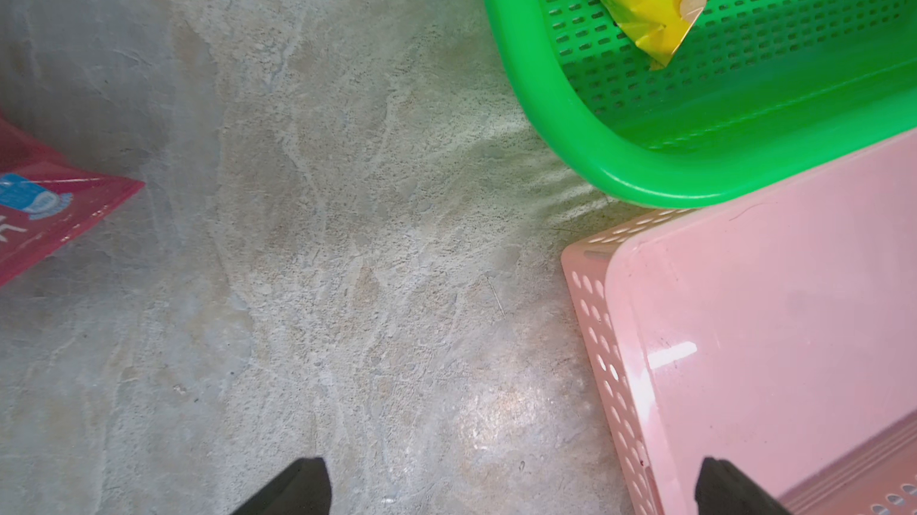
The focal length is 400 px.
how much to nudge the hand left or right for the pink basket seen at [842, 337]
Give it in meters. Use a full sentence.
With respect to the gripper tips, the lateral displacement of the pink basket seen at [842, 337] is 0.226 meters to the right.

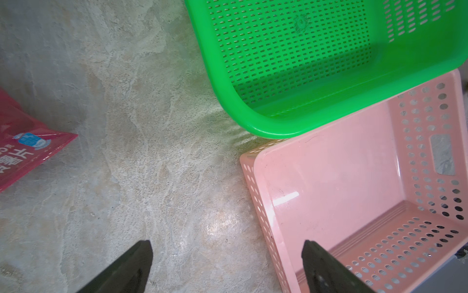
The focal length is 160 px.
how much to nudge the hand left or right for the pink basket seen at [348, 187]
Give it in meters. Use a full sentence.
With respect to the gripper tips, the lateral displacement of the pink basket seen at [348, 187] is 0.213 meters to the right.

